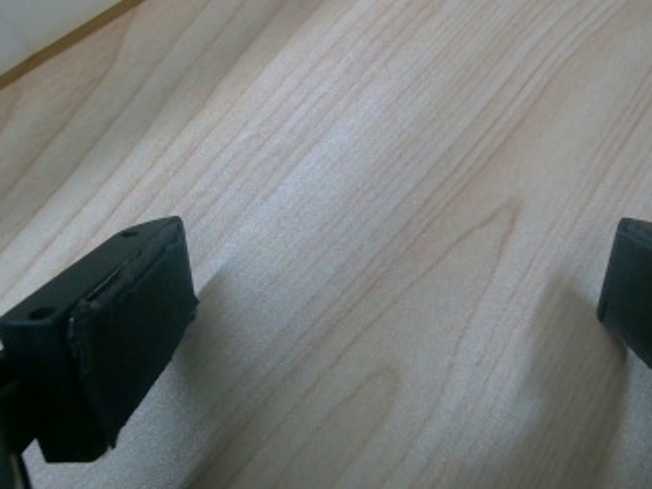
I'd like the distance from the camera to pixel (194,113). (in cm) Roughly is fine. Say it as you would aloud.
Twelve centimetres.
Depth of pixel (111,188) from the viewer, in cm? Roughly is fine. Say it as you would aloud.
Eleven centimetres.
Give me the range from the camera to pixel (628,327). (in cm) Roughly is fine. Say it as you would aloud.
Eight centimetres.
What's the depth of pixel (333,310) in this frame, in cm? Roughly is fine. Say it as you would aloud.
Ten centimetres.
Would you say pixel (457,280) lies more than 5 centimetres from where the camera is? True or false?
True.
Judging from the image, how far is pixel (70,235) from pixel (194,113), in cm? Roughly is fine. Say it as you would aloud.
Four centimetres.
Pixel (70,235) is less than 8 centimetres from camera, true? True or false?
False.
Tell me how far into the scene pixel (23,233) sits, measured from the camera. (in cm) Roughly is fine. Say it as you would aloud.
Eleven centimetres.
